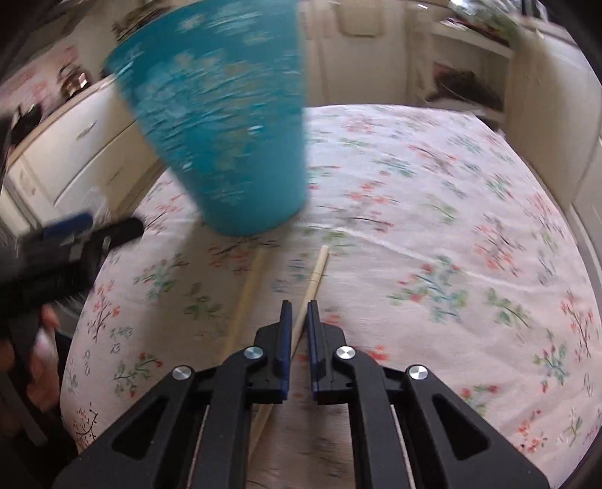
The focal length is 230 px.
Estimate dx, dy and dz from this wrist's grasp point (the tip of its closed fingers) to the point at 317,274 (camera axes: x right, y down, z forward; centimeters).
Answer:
(0.9, -2.5, 1.5)

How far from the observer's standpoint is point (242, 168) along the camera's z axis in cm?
12.6

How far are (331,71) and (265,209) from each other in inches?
40.39

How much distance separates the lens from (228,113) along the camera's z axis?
9.6 cm

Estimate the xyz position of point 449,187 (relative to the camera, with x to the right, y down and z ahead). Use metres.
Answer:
(0.131, -0.060, 0.170)

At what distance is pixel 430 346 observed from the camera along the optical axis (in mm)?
103

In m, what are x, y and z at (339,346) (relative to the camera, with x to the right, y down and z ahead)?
(0.015, 0.036, 0.086)

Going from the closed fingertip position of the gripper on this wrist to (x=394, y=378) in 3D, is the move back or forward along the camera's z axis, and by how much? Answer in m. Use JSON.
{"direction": "back", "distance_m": 0.059}

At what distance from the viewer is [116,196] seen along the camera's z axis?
1002 mm

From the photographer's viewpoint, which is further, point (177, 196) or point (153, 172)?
point (153, 172)

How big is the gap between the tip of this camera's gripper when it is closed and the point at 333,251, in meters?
0.049

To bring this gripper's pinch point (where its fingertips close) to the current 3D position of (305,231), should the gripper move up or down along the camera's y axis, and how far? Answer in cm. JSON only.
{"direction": "up", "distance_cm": 5.3}

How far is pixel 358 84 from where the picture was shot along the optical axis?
826 mm

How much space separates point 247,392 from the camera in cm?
6.5

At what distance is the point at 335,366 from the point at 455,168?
0.219 meters

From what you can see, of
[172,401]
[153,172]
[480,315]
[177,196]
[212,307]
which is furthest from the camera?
[153,172]

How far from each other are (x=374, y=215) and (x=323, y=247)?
0.153 feet

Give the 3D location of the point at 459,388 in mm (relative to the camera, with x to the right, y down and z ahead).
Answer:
(82, 69, 85)

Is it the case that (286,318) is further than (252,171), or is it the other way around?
(252,171)

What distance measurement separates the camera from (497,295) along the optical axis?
10.7cm

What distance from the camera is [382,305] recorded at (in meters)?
0.124

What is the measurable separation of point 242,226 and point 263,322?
0.072 metres

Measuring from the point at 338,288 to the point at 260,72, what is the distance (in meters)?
0.126

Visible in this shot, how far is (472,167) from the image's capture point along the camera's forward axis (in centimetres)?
18.3

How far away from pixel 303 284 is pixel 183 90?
0.127 metres

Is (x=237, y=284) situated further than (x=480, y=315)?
Yes

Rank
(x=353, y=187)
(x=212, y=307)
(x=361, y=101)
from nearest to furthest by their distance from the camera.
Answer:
(x=212, y=307)
(x=353, y=187)
(x=361, y=101)
